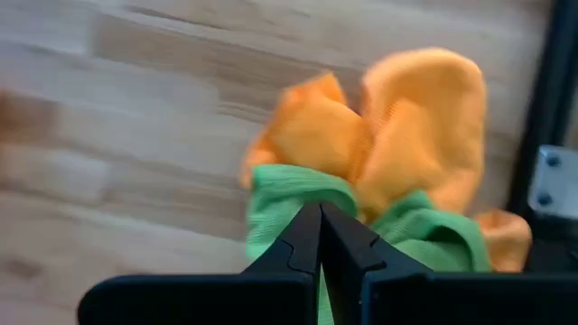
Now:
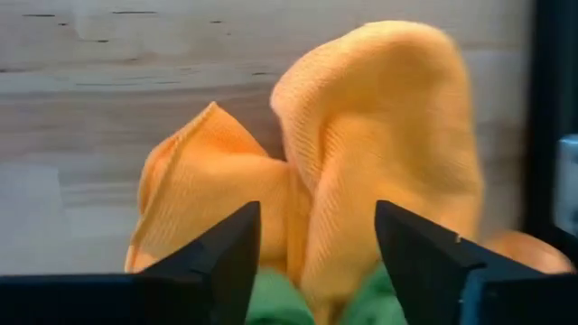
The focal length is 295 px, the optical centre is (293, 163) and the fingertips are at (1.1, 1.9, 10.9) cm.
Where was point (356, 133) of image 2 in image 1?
[409, 111]
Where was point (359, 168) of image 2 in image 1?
[406, 133]
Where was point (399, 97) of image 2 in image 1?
[440, 96]
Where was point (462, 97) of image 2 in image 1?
[481, 107]
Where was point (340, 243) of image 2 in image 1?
[383, 175]
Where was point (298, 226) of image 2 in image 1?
[360, 157]
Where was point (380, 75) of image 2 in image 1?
[431, 80]
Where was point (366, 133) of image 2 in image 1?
[415, 113]
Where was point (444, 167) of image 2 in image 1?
[460, 147]
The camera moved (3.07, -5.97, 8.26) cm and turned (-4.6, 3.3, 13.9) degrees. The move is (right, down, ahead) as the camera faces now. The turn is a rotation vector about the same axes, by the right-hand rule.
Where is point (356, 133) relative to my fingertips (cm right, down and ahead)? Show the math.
In image 1: (409, 111)
Lens distortion: small
Without the rotation = (409, 111) rotated by (4.6, -3.3, -13.9) degrees = (374, 63)
Parallax in y = 63 − 133 = -70 px
Pixels from centre = 63 − 163 = -100 px
Depth = (focal length × move down − pixels from centre × move ahead) ÷ parallax = (295 × (-5.97) − (-100) × 8.26) ÷ (-70) = (-1761.15 − (-826)) ÷ (-70) = -935.15 ÷ (-70) = 13.4 cm
Right of the camera = (x − centre x) × depth ÷ focal length = (356 − 293) × 13.4 ÷ 295 = 2.9 cm
Down from the camera = (y − centre y) × depth ÷ focal length = (133 − 163) × 13.4 ÷ 295 = -1.4 cm
From the fingertips = (right, down, depth) − fingertips = (2.9, -1.4, 13.4) − (1.1, 1.9, 10.9) = (1.8, -3.3, 2.5) cm
Between the fingers? no
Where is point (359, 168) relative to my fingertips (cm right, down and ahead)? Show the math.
In image 1: (406, 133)
Lens distortion: small
Without the rotation = (406, 133) rotated by (4.6, -3.3, -13.9) degrees = (375, 86)
Parallax in y = 86 − 168 = -82 px
Pixels from centre = 86 − 163 = -77 px
Depth = (focal length × move down − pixels from centre × move ahead) ÷ parallax = (295 × (-5.97) − (-77) × 8.26) ÷ (-82) = (-1761.15 − (-636.02)) ÷ (-82) = -1125.13 ÷ (-82) = 13.7 cm
Right of the camera = (x − centre x) × depth ÷ focal length = (359 − 293) × 13.7 ÷ 295 = 3.1 cm
Down from the camera = (y − centre y) × depth ÷ focal length = (168 − 163) × 13.7 ÷ 295 = 0.2 cm
From the fingertips = (right, down, depth) − fingertips = (3.1, 0.2, 13.7) − (1.1, 1.9, 10.9) = (2.0, -1.7, 2.8) cm
Between the fingers? no
